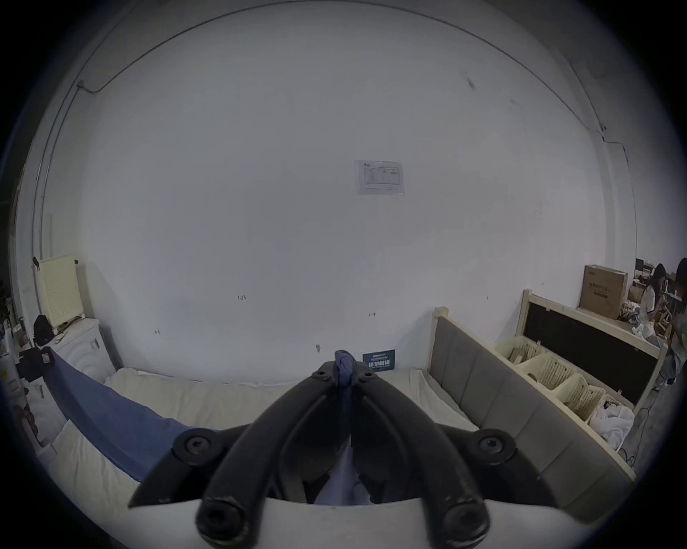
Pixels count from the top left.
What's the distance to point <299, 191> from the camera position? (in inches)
It's roughly 32 in from the lens.
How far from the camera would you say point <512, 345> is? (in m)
It's about 1.11 m away.
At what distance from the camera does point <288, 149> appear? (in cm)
I'd estimate 78 cm.
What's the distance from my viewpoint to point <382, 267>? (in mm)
It's roughly 926 mm from the lens.
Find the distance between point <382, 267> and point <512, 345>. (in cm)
It comes to 123 cm.
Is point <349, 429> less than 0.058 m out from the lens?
no
